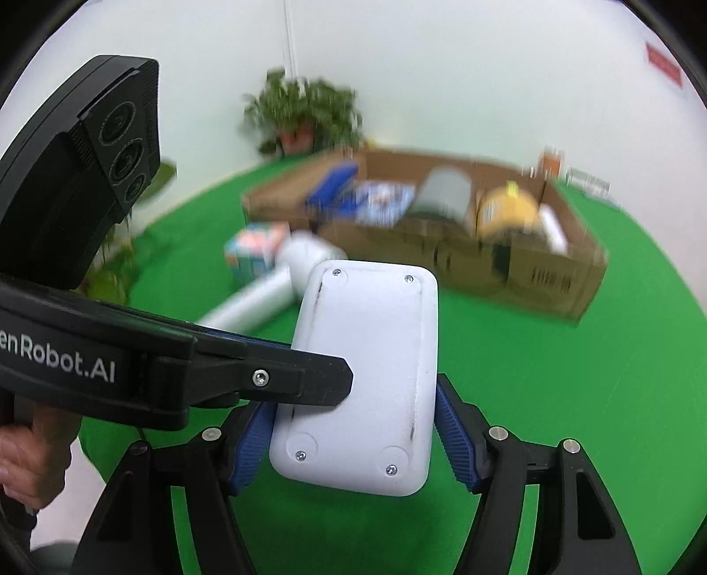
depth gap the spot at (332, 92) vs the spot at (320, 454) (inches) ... 29.6
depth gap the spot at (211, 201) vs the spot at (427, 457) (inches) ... 21.9
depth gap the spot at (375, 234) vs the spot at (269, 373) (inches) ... 7.9
